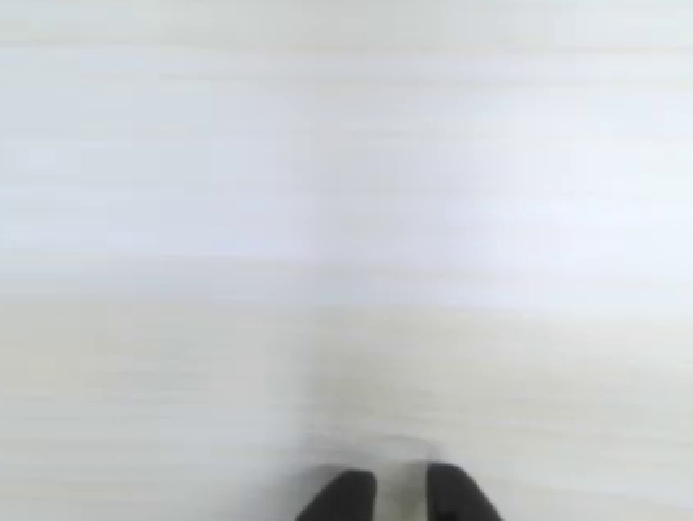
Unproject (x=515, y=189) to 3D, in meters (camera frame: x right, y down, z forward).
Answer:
(0.036, -0.015, 0.125)

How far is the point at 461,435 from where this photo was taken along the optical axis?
0.399ft

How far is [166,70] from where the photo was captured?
5.11 inches

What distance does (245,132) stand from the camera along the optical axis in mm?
128

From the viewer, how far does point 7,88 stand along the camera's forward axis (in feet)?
0.43

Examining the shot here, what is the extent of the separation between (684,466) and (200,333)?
109 millimetres

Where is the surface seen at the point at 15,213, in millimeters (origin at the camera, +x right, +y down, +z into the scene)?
(-77, -11, 129)

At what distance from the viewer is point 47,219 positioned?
0.13 m

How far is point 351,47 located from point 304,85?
0.01m

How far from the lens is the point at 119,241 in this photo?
0.13 metres

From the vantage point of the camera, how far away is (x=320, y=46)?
0.422ft

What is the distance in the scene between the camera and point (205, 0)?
13.0 centimetres

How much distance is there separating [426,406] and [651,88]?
0.08 m

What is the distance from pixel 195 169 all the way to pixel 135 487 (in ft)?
0.24

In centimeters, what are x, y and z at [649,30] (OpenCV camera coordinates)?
(6.3, -4.8, 12.6)

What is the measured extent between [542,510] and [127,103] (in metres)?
0.13

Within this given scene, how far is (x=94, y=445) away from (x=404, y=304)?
0.258 ft

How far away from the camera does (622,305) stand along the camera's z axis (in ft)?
0.40
